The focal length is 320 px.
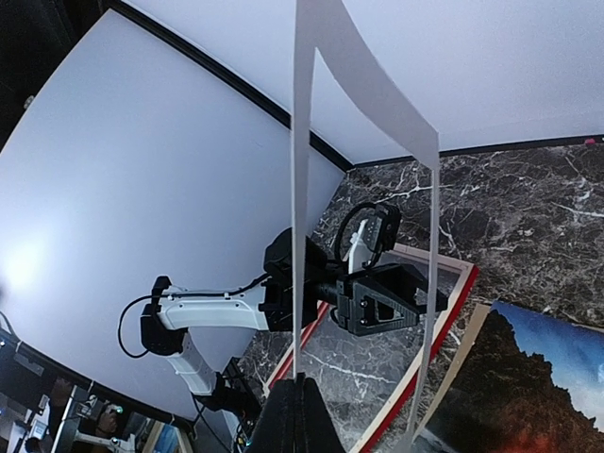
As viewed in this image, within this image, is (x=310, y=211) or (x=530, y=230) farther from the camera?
(x=310, y=211)

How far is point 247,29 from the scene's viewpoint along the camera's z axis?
25.73 inches

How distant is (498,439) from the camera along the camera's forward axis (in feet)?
0.898

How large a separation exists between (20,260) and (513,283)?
1122 mm

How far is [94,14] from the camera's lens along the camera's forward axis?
2374 mm

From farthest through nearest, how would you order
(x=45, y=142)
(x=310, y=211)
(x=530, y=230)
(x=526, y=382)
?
1. (x=310, y=211)
2. (x=45, y=142)
3. (x=530, y=230)
4. (x=526, y=382)

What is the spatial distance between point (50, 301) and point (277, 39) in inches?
35.92

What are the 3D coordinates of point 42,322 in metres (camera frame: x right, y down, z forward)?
(-0.723, 0.274, 0.712)

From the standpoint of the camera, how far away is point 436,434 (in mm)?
344

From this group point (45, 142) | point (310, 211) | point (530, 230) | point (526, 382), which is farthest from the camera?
point (310, 211)

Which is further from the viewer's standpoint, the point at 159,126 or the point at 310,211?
the point at 310,211

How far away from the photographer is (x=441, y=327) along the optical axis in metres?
0.430

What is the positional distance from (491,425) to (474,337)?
12.9 cm

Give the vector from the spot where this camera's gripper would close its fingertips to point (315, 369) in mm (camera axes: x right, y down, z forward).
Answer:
(46, 244, 536)

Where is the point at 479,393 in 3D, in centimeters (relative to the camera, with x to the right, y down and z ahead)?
(24.1, 21.4, 33.2)

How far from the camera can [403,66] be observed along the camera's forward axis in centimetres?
52.5

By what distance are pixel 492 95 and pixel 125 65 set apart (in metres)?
0.921

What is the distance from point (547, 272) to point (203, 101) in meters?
0.917

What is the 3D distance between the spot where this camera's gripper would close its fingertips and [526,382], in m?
0.367

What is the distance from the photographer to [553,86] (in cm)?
34.8

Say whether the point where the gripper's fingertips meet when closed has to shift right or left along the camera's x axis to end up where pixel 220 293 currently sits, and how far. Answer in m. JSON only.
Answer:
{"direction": "left", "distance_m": 0.115}

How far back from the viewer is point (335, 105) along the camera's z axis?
78.2 centimetres

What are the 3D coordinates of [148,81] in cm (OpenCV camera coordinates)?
(-41.7, -42.0, 80.5)

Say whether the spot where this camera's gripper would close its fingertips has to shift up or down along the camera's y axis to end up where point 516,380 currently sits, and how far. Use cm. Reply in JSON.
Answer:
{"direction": "down", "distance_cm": 13.6}

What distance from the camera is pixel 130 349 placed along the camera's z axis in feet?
2.679

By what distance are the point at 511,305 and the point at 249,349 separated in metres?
0.732

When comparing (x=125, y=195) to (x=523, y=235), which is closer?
(x=523, y=235)
